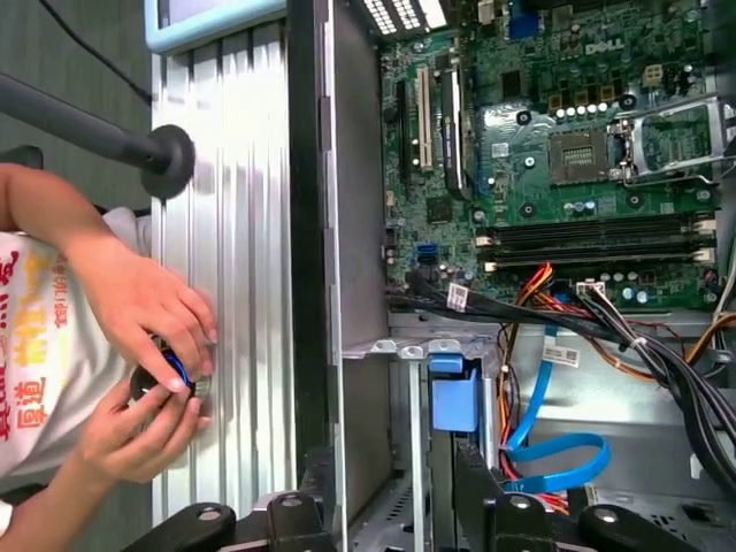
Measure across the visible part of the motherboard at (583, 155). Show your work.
Physical size ≈ 24.6 cm
Opposite edges: (384, 155), (722, 155)
Apparent size = 722 − 384 = 338 px
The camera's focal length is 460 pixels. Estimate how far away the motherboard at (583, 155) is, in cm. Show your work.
Distance from the camera = focal length × physical size ÷ apparent size = 460 × 24.6 ÷ 338 = 33.5 cm
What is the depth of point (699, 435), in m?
0.23
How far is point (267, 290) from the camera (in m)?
0.47
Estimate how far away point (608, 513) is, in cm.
10.3
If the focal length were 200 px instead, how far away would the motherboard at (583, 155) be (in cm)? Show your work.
Distance from the camera = focal length × physical size ÷ apparent size = 200 × 24.6 ÷ 338 = 14.6 cm
